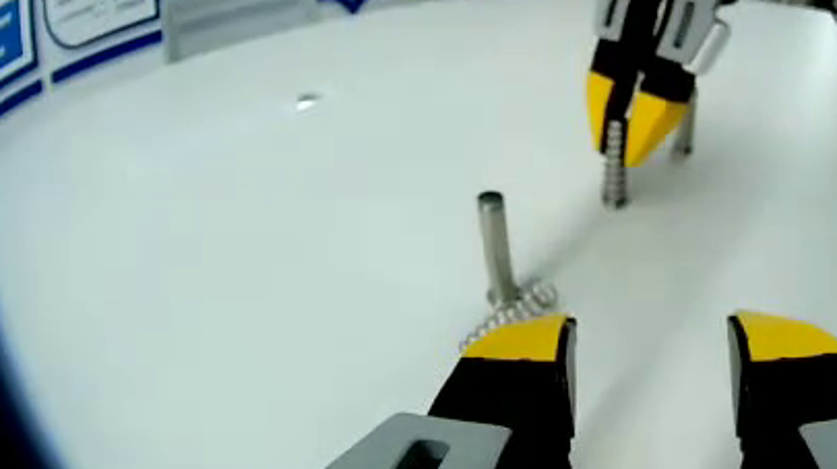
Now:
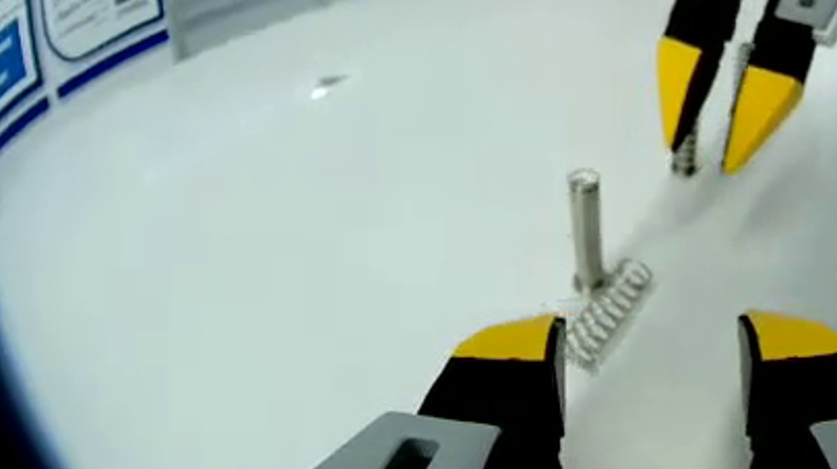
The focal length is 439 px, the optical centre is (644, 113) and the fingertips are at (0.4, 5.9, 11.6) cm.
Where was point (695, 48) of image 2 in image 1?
[610, 80]
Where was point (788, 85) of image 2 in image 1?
[662, 107]
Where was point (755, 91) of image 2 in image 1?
[640, 112]
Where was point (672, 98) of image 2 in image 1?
[596, 122]
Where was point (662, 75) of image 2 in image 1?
[589, 103]
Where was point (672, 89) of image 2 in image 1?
[595, 115]
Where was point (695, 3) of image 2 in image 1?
[610, 45]
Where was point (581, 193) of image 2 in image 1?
[488, 212]
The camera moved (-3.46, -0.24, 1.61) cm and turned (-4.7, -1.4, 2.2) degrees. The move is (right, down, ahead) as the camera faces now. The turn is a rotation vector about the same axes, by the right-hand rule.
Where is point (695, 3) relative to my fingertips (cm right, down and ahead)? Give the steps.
Match in image 1: (610, 45)
Lens distortion: small
With the camera's turn undone = (610, 45) rotated by (4.7, 1.4, -2.2) degrees = (617, 9)
Parallax in x = 617 - 695 = -78 px
Pixels from centre = 617 - 644 = -27 px
Depth = (focal length · move right - pixels from centre · move ahead) / parallax = (439 · (-3.46) - (-27) · 1.61) / (-78) = (-1518.94 - (-43.47)) / (-78) = -1475.47 / (-78) = 18.9 cm
Right of the camera ≈ 2.3 cm
Down from the camera ≈ -4.9 cm
Offset = (right, down, depth) - fingertips = (2.3, -4.9, 18.9) - (0.4, 5.9, 11.6) = (1.9, -10.8, 7.3) cm
If I closed now, would that point be between the fingertips? no
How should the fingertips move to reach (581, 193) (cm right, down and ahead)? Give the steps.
Match in image 1: (488, 212)
Lens distortion: too large to triangulate
Estimated depth ≈ 15.1 cm
Right of the camera = (x - centre x) · depth / focal length = (581 - 644) · 15.1 / 439 = -2.2 cm
Down from the camera = (y - centre y) · depth / focal length = (193 - 113) · 15.1 / 439 = 2.8 cm
Offset = (right, down, depth) - fingertips = (-2.2, 2.8, 15.1) - (0.4, 5.9, 11.6) = (-2.6, -3.1, 3.5) cm
If I closed now, would that point be between the fingertips? no
